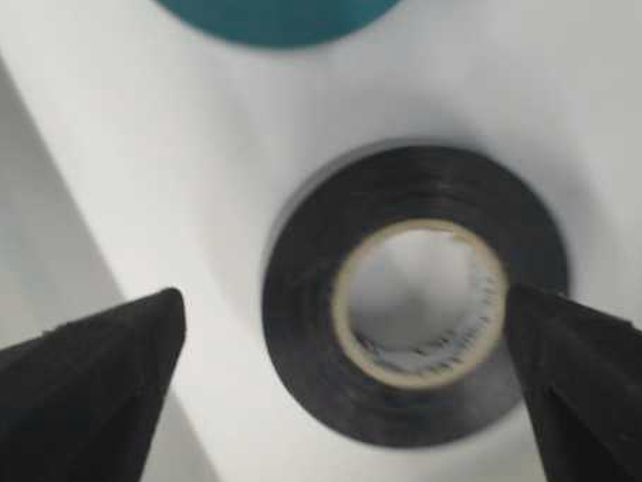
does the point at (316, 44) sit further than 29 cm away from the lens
No

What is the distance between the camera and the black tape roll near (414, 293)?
Approx. 19.6 cm

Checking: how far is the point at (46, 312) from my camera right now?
Approx. 20.4 cm

